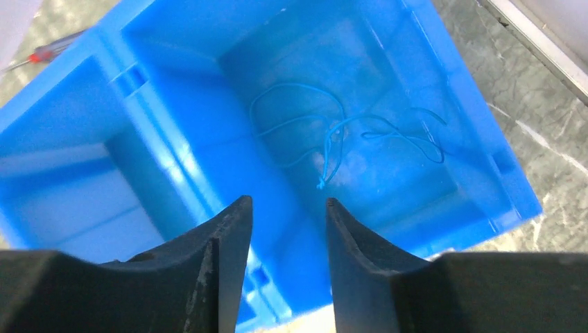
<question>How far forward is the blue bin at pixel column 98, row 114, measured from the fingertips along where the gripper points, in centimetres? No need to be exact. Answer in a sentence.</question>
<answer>Moving straight along its axis, the tool tip reaches the level of the blue bin after 10 centimeters.</answer>
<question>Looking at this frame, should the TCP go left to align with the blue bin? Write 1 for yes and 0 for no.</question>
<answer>1</answer>
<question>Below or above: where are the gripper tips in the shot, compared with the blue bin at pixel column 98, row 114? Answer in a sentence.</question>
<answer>In the shot, the gripper tips are below the blue bin at pixel column 98, row 114.</answer>
